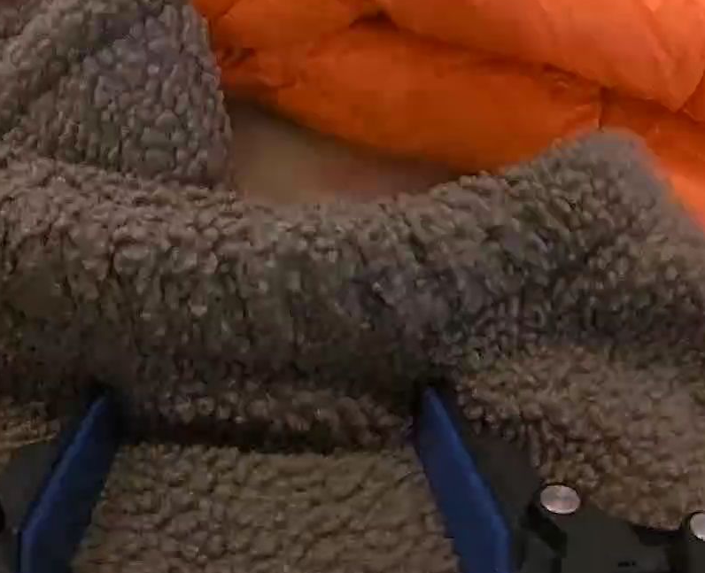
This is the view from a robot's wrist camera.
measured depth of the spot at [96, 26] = 0.091 m.
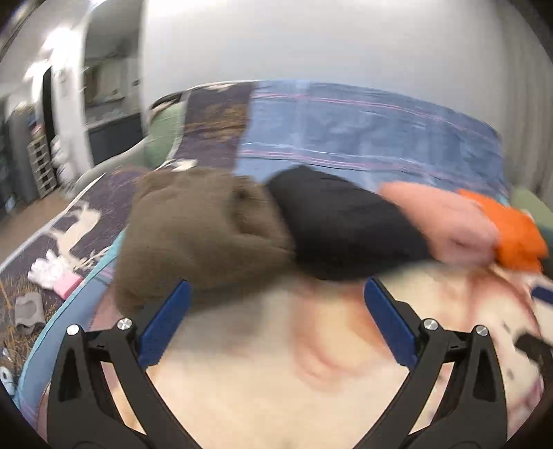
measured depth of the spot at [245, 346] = 0.188 m.
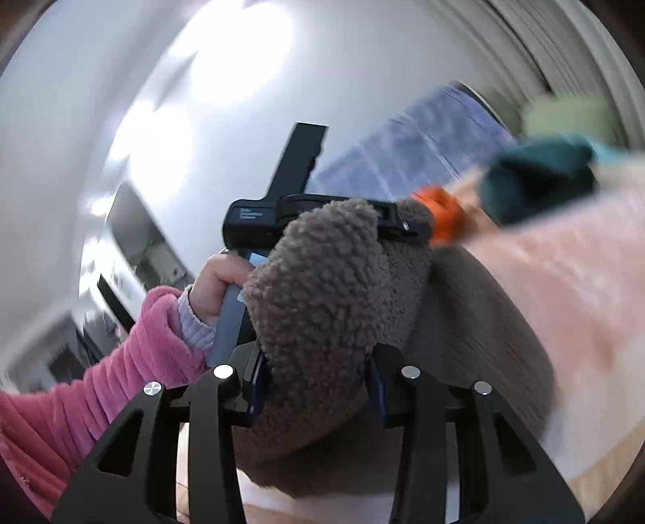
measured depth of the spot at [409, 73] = 1.020 m.
